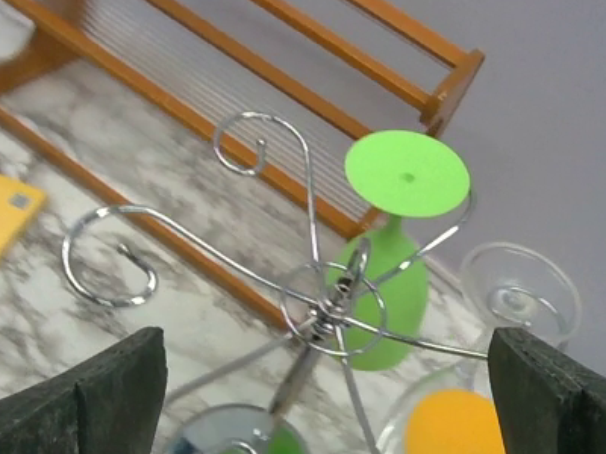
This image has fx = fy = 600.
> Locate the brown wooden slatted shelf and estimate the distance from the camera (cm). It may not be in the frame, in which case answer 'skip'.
<218, 35>, 70 cm
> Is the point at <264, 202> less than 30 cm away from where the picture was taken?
No
